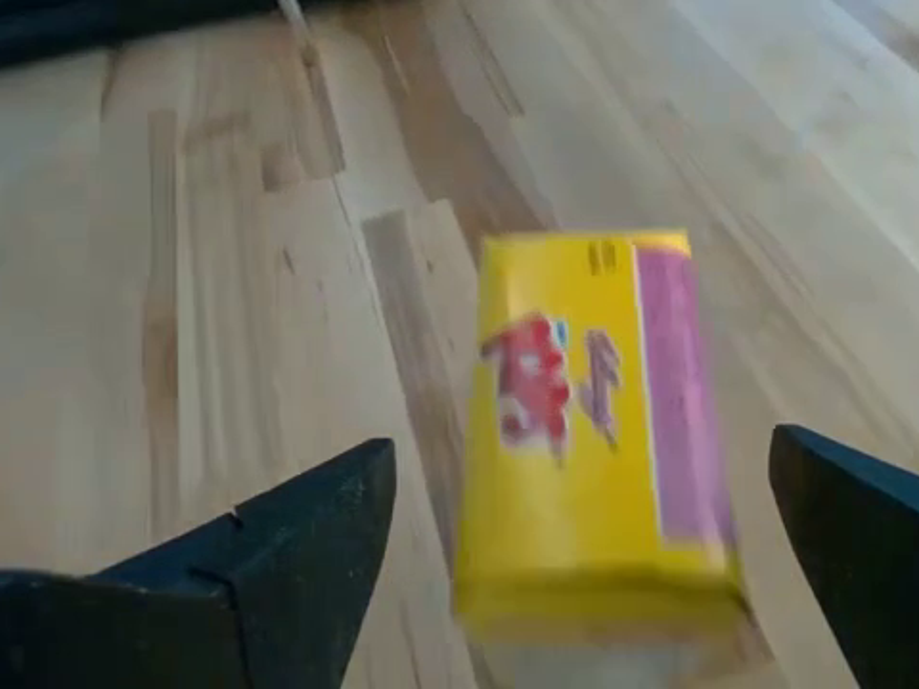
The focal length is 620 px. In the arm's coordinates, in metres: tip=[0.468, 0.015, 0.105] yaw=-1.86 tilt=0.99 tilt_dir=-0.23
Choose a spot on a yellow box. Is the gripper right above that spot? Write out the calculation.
Yellow box: pixel (594, 548)
Where the gripper would land: (587, 451)
Gap right in the picture ≈ 0.000 m
Gap up in the picture ≈ -0.022 m
Picture right, in the arm's axes = (cos(yaw), sin(yaw)) = (cos(-1.86), sin(-1.86)) = (-0.285, -0.958)
Picture up, in the arm's axes = (-sin(yaw), cos(yaw)) = (0.958, -0.285)
Move = gap right × picture right + gap up × picture up = 0.000 × (-0.285, -0.958) + (-0.022) × (0.958, -0.285) = (-0.021, 0.006) m
Target = tip + move = (0.468, 0.015) + (-0.021, 0.006) = (0.447, 0.021) m
Length of the move = √((-0.021)² + 0.006²) = 0.022 m
Lined up (within 0.02 m)? 0.022 ≥ 0.02, so no
